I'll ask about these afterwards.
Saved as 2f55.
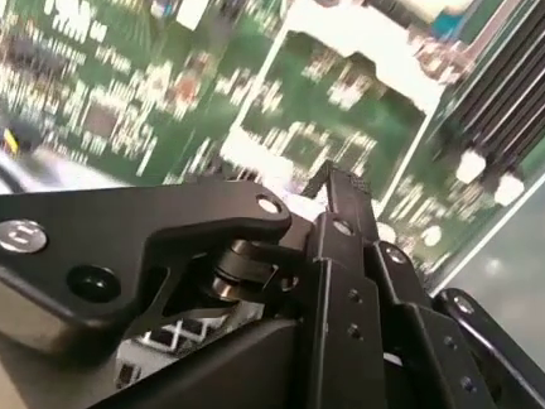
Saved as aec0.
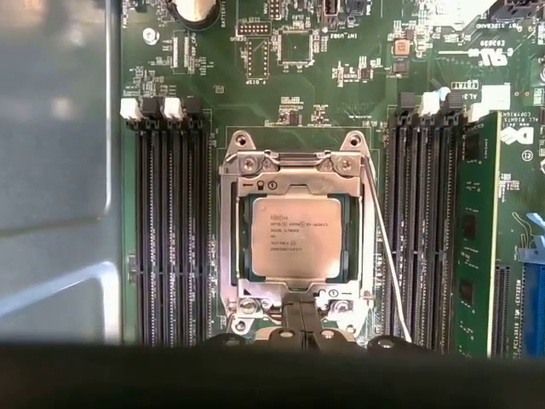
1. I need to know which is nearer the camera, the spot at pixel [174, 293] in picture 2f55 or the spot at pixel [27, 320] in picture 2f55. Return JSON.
{"result": "spot at pixel [27, 320] in picture 2f55"}
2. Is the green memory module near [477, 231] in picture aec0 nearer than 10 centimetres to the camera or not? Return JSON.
{"result": false}
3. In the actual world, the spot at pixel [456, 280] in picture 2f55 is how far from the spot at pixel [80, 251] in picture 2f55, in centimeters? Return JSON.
{"result_cm": 18.7}
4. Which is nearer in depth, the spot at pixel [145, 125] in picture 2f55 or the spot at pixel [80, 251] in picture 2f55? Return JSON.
{"result": "spot at pixel [80, 251] in picture 2f55"}
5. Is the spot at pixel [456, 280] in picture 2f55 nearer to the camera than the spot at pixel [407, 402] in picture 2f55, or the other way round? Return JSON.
{"result": "spot at pixel [407, 402] in picture 2f55"}
